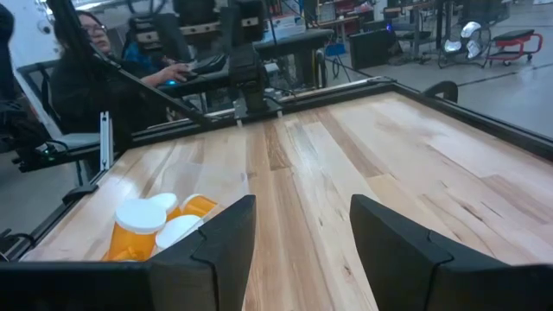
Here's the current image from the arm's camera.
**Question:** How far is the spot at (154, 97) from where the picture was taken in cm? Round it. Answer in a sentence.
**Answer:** The depth is 69 cm.

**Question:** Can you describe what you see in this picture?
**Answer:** Several orange pill bottles with white caps sit together by a clear container or sheet on a light wooden tabletop, with dark gripper fingers in front and a person sitting among equipment in the background.

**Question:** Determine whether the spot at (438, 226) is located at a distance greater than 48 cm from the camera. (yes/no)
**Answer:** No

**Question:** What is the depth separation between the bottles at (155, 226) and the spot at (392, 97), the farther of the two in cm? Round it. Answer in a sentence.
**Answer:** I'd say 44 cm.

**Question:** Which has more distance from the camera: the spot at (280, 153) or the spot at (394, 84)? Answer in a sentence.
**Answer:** The spot at (394, 84) sits farther back.

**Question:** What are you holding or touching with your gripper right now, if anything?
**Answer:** Nothing; the gripper is open and empty.

